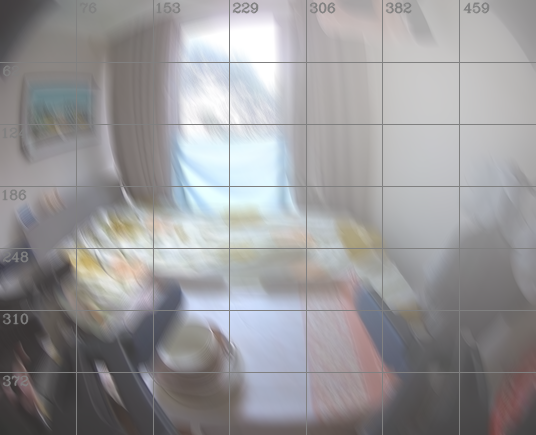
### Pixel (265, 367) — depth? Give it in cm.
36

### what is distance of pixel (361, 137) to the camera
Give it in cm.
131

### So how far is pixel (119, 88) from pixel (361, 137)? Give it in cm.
204

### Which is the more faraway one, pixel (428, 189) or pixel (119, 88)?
pixel (119, 88)

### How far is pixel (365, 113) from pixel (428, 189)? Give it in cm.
81

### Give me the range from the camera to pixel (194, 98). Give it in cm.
144

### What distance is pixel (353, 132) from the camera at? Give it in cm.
130

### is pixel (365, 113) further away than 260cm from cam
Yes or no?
No

